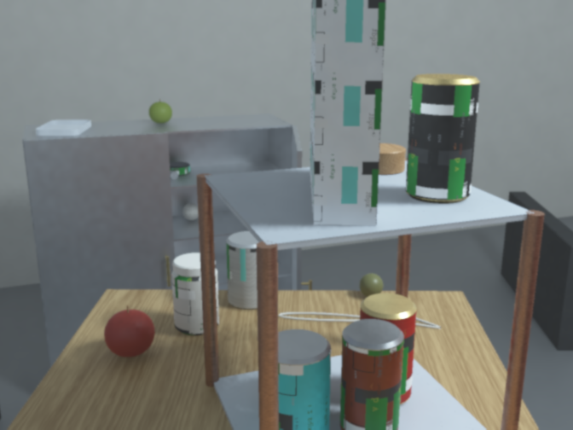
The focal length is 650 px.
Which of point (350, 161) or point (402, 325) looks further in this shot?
point (402, 325)

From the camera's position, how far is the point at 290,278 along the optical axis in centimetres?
247.6

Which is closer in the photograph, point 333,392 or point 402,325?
point 402,325

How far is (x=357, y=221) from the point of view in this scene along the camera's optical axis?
578 millimetres

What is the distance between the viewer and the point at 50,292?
2.169m

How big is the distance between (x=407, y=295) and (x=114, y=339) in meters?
0.397

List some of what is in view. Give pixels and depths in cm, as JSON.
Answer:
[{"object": "can", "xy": [442, 137], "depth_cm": 62.2}, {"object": "jar", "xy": [188, 294], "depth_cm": 93.5}, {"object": "ball", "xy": [371, 284], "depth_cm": 106.2}]

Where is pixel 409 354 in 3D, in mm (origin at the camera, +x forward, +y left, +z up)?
(759, -144, -163)

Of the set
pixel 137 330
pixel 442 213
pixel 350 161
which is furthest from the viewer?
pixel 137 330

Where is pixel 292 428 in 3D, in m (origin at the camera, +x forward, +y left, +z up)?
(0.687, -0.007, -0.225)

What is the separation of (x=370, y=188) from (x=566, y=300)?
7.534ft

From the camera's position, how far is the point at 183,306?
0.943 metres

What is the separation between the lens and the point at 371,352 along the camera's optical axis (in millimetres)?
669

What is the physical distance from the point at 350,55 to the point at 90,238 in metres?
1.779

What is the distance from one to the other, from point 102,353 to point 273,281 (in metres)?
0.469

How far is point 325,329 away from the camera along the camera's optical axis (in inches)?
38.38

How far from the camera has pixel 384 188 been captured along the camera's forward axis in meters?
0.703

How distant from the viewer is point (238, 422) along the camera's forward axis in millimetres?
748
